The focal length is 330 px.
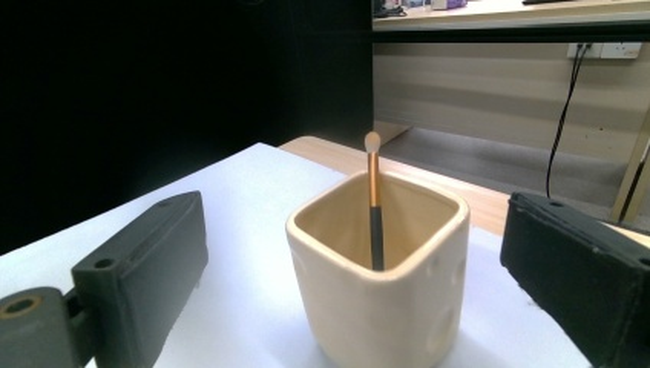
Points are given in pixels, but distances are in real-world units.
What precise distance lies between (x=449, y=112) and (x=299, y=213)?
143.0 cm

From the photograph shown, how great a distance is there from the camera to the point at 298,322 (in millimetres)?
261

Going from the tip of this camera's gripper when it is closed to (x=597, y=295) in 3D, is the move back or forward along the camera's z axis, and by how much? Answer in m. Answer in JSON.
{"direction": "back", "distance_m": 0.052}

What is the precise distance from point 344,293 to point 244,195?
303 mm

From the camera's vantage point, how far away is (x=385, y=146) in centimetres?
205.7

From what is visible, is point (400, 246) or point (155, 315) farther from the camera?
point (400, 246)

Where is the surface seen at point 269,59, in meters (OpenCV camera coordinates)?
(-0.207, -0.462, 1.242)

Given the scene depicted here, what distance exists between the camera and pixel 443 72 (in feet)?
4.627

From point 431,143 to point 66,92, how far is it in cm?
172.4

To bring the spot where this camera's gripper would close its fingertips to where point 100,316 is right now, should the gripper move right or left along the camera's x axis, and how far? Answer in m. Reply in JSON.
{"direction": "left", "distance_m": 0.049}

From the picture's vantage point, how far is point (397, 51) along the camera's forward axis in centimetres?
151.5

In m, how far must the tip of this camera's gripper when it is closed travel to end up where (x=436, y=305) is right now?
0.098

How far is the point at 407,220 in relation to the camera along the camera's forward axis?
220 millimetres

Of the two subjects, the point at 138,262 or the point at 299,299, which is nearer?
the point at 138,262

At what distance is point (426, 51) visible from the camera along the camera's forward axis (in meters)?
1.419

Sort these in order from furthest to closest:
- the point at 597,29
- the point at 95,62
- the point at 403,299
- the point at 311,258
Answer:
1. the point at 95,62
2. the point at 597,29
3. the point at 311,258
4. the point at 403,299

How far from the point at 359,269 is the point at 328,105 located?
4.000ft

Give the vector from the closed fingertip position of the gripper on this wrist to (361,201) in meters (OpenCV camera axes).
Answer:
(0.016, 0.006, 0.117)

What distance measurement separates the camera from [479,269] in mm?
280

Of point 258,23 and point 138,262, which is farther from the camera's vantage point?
point 258,23

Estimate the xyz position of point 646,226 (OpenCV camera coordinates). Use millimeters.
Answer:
(1157, 157, 1190)

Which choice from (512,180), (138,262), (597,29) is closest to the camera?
(138,262)

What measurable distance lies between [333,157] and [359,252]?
320mm

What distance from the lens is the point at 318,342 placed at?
243 millimetres

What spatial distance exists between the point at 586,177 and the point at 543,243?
70.89 inches

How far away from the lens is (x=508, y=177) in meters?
1.569

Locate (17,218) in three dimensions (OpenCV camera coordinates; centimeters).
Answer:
(-80.7, 9.4, 87.0)
